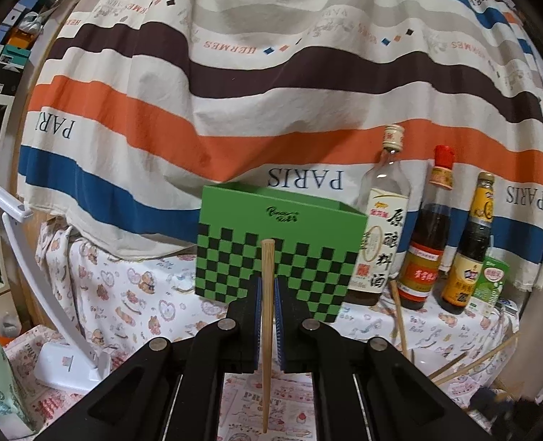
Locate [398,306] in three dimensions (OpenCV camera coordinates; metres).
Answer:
(0.173, 0.116, 0.248)

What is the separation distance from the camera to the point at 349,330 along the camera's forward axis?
25.9cm

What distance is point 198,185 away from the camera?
0.977ft

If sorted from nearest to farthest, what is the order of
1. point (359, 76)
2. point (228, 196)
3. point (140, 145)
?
point (228, 196), point (140, 145), point (359, 76)

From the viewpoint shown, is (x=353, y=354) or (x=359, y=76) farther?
(x=359, y=76)

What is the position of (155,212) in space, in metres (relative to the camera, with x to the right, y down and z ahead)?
(-0.166, -0.011, 0.284)

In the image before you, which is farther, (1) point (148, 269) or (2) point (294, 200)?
(2) point (294, 200)

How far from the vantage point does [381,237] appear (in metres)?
0.263

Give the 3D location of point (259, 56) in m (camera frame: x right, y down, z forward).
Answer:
(-0.017, -0.263, 0.282)

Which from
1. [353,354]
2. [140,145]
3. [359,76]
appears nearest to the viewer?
[353,354]

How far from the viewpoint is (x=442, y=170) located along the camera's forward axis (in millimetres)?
249

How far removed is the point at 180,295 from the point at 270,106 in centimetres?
27.6

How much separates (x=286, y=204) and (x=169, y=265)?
8.09 inches

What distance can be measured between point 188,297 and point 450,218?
0.401m

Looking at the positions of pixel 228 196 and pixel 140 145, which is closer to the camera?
pixel 228 196

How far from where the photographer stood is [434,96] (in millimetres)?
250

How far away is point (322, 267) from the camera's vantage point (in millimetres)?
223

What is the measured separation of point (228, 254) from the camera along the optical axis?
23.0cm

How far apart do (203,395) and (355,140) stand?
0.375 metres

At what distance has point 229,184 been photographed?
31.4cm

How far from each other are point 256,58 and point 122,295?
440 millimetres

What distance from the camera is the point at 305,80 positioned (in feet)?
0.778

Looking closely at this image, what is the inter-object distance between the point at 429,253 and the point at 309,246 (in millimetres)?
197
